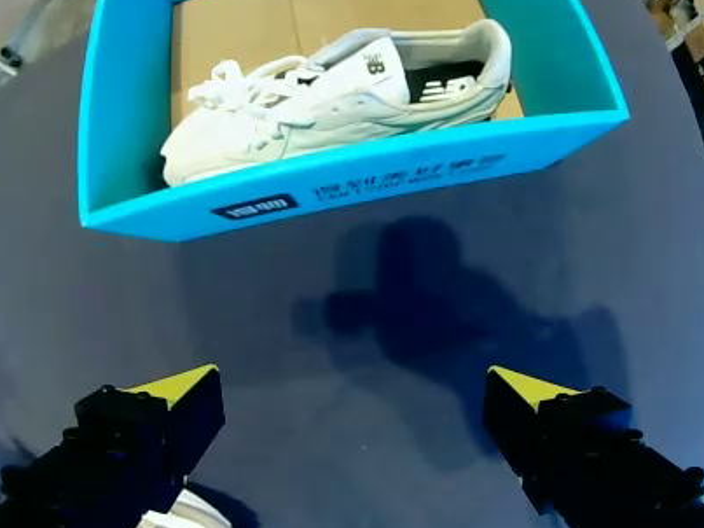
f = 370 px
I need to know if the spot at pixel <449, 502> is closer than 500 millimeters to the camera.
yes
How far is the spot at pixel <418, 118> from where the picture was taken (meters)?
about 0.225 meters
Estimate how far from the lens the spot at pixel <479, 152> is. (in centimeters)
about 22.0 centimeters
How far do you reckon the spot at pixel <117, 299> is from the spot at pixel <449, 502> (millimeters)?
about 406 millimeters
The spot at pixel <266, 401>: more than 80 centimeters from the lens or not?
no
